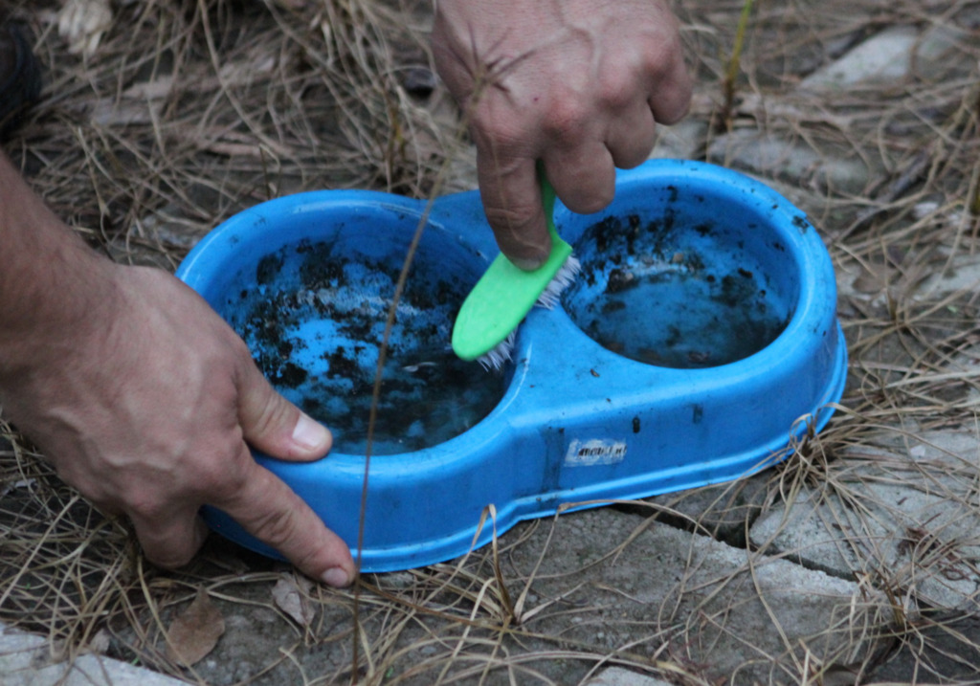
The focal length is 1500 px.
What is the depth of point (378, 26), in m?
0.790
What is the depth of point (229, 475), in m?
0.502
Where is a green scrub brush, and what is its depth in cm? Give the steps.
Pixel: (512, 297)
Opposite edges: (464, 358), (553, 189)
Span in the image = √((553 - 464)² + (358 - 189)²) = 191 px
True span ≈ 7.5 cm
Distance = focal length · true span / span in the image = 1500 · 7.5 / 191 = 58.9 cm
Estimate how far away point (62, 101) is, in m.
0.766
